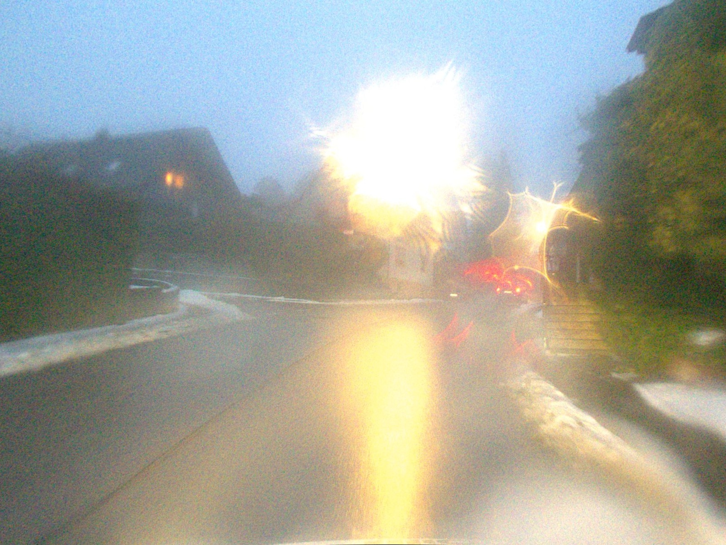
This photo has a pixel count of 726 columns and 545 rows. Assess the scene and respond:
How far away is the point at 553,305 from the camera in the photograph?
15973 millimetres

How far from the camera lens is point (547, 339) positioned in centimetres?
1495

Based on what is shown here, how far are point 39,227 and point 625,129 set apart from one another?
10.3 m

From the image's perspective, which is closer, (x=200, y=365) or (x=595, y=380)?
(x=595, y=380)

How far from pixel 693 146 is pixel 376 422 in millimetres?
5329

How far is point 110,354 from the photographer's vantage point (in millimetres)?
13200

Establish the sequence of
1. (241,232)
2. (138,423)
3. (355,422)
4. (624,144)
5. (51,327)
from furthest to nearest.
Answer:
1. (241,232)
2. (51,327)
3. (624,144)
4. (355,422)
5. (138,423)

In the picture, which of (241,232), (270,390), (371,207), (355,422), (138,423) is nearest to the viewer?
(138,423)

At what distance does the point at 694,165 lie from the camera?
912 centimetres

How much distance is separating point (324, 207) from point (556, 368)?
41.7 m

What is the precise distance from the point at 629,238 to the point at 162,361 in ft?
25.0

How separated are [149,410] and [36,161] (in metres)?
8.21

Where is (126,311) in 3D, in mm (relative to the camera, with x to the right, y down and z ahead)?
(-5754, 901, 18037)

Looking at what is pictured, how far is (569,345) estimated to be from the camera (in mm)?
14644

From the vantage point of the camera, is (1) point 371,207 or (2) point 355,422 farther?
(1) point 371,207

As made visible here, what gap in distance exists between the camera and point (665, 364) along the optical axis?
982 centimetres

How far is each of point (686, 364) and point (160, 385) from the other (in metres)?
6.90

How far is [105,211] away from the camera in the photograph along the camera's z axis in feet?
53.6

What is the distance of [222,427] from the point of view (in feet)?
23.8

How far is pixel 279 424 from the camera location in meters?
7.34

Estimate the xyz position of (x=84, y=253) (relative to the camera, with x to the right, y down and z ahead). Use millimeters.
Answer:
(-5803, -381, 15429)

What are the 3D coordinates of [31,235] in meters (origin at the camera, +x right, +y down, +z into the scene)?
(-5.96, -0.63, 13.39)

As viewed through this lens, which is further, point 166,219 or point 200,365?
point 166,219
